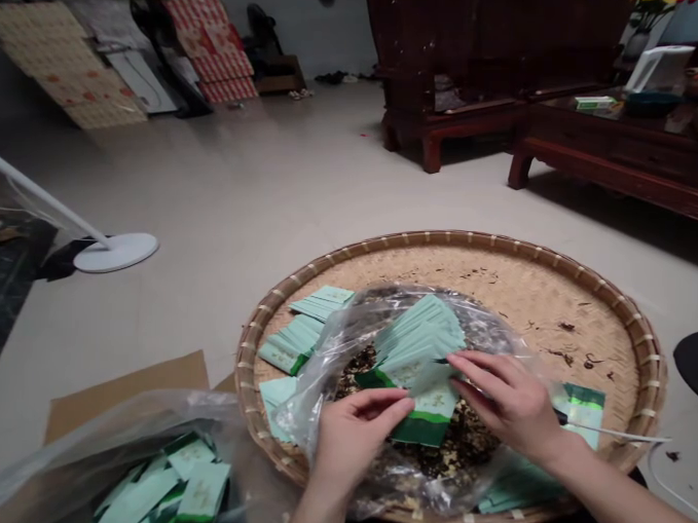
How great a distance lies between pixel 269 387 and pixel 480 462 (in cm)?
35.8

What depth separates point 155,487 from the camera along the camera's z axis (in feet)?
1.854

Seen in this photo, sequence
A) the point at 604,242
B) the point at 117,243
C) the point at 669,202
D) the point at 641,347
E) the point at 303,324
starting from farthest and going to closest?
the point at 117,243 → the point at 604,242 → the point at 669,202 → the point at 303,324 → the point at 641,347

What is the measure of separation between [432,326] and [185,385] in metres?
0.570

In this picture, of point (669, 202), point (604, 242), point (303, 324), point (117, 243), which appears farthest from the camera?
point (117, 243)

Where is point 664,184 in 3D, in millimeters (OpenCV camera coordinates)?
(1159, -379, 1016)

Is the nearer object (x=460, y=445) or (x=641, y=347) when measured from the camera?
(x=460, y=445)

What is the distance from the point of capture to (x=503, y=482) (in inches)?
12.34

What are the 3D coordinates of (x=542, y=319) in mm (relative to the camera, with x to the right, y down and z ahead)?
(369, 145, 546)

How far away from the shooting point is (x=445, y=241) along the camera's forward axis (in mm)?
751

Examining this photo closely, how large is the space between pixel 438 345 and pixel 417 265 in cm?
38.1

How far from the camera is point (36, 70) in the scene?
3514mm

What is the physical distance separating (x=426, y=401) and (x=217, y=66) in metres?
5.382

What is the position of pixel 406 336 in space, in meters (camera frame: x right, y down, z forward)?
(0.081, 0.139, 0.429)

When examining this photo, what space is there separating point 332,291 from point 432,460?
46.8cm

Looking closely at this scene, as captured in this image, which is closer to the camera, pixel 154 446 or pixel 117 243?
pixel 154 446

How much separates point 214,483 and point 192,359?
0.339 metres

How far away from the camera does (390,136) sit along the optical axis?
233.3 cm

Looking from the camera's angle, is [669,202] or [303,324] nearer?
[303,324]

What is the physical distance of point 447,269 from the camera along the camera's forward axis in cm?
72.4

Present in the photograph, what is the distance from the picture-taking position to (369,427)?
28.1 centimetres

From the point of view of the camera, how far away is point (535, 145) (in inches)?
56.90

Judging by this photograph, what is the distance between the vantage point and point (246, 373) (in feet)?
1.778
